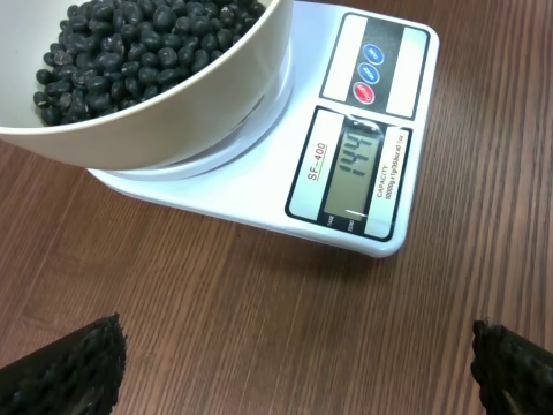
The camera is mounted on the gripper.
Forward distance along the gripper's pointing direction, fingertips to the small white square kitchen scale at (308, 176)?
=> 4.5 in
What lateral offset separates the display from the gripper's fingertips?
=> 0.9 in to the right
